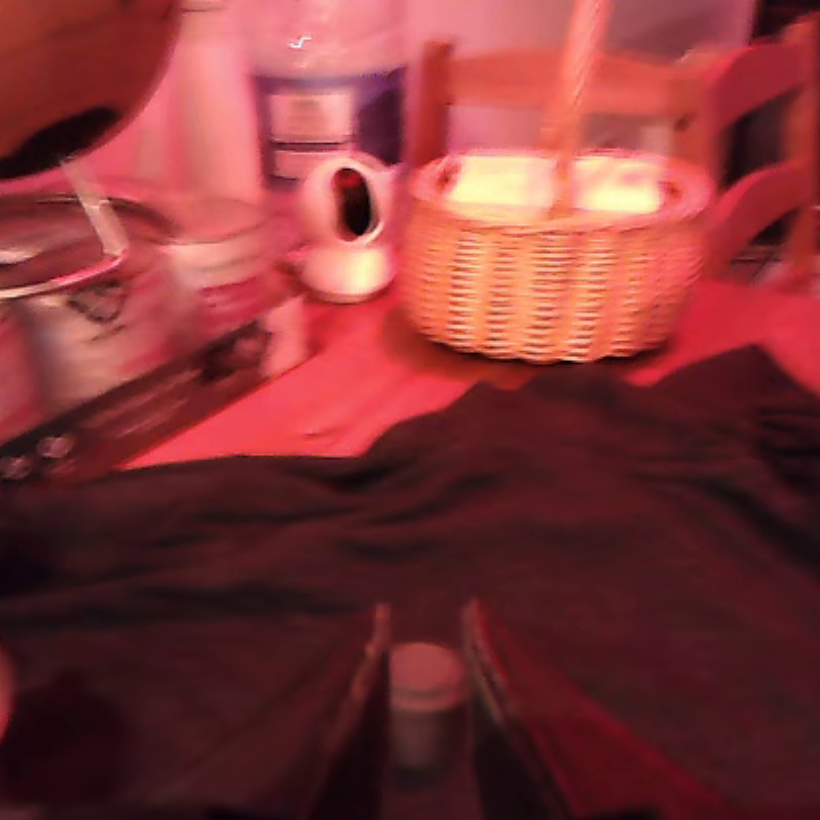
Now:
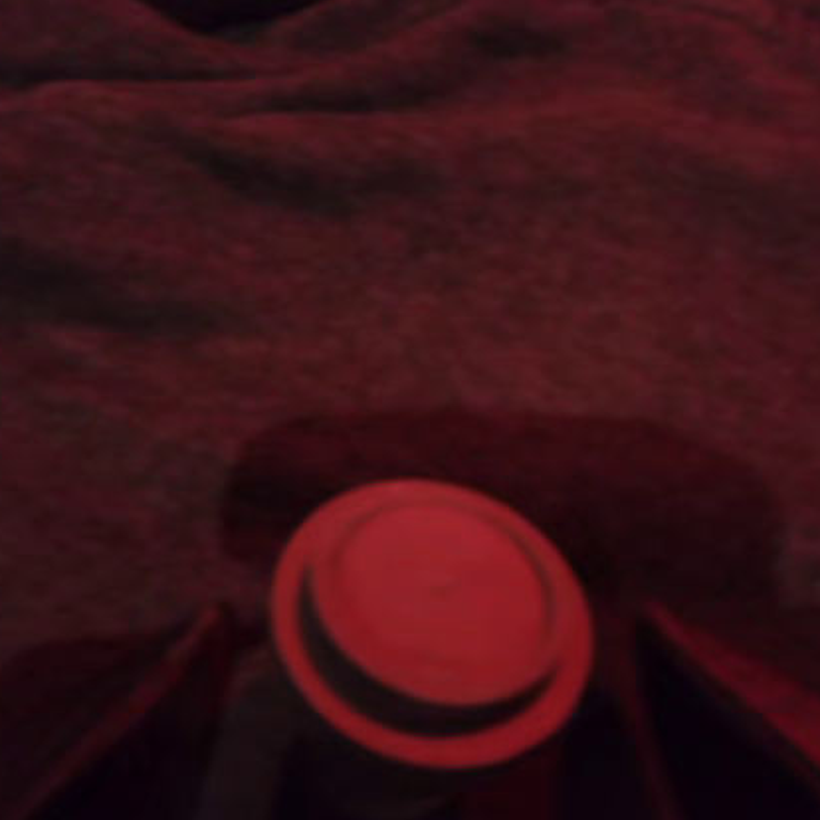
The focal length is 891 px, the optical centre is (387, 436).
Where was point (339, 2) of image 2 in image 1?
[401, 473]
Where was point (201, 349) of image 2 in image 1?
[352, 620]
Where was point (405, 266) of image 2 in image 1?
[430, 580]
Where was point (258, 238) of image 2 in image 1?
[371, 575]
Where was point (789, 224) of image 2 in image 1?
[592, 546]
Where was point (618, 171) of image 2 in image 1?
[516, 532]
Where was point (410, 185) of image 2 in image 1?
[430, 547]
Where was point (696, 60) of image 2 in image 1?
[552, 481]
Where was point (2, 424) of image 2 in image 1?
[282, 653]
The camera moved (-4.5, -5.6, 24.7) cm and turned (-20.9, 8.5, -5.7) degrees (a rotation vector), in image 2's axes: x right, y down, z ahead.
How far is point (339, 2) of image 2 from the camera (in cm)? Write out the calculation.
In image 1: (401, 473)
Lens distortion: small
Corrected for the turn = (401, 473) rotated by (20.9, -8.5, 5.7) degrees = (277, 131)
Shift in y = 131 - 2 = 129 px
Pixels from centre = 131 - 436 = -305 px
Depth = (focal length · move down - pixels from centre · move ahead) / shift = (891 · (-5.6) - (-305) · 24.7) / 129 = (-4989.6 - (-7533.5)) / 129 = 2543.9 / 129 = 19.7 cm
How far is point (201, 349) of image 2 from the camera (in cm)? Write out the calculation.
In image 1: (352, 620)
Lens distortion: small
Corrected for the turn = (352, 620) rotated by (20.9, -8.5, 5.7) degrees = (215, 280)
Shift in y = 280 - 349 = -69 px
Pixels from centre = 280 - 436 = -156 px
Depth = (focal length · move down - pixels from centre · move ahead) / shift = (891 · (-5.6) - (-156) · 24.7) / (-69) = (-4989.6 - (-3853.2)) / (-69) = -1136.4 / (-69) = 16.5 cm
